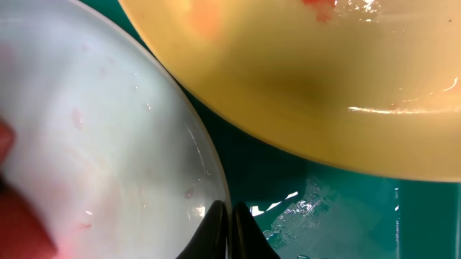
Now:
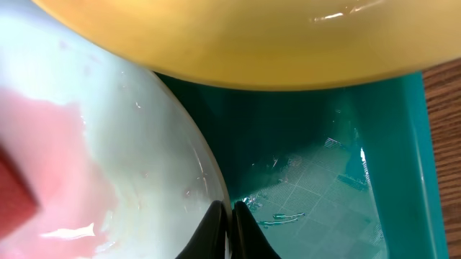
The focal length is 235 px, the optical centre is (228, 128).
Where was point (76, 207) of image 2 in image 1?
[103, 207]
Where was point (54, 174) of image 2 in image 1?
[91, 170]
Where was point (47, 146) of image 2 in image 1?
[94, 142]
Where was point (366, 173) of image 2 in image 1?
[397, 232]
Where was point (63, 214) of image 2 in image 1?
[88, 212]
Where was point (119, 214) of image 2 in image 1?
[145, 223]
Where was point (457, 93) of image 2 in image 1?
out of view
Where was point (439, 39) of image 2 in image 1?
out of view
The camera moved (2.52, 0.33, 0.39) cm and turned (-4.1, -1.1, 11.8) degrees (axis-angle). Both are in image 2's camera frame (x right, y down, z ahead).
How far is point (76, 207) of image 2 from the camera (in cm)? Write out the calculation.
In image 1: (103, 207)
Lens distortion: small
Without the rotation = (103, 207) rotated by (4.1, 1.1, -11.8) degrees = (128, 211)
Parallax in x = 128 - 76 = 52 px
Pixels from centre = 128 - 228 = -100 px
Depth = (focal length * move right - pixels from centre * move ahead) / parallax = (235 * 2.52 - (-100) * 0.39) / 52 = (592.2 - (-39)) / 52 = 631.2 / 52 = 12.1 cm
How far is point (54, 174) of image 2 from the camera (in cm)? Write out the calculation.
In image 1: (91, 170)
Lens distortion: small
Without the rotation = (91, 170) rotated by (4.1, 1.1, -11.8) degrees = (108, 178)
Parallax in x = 108 - 54 = 54 px
Pixels from centre = 108 - 228 = -120 px
Depth = (focal length * move right - pixels from centre * move ahead) / parallax = (235 * 2.52 - (-120) * 0.39) / 54 = (592.2 - (-46.8)) / 54 = 639 / 54 = 11.8 cm
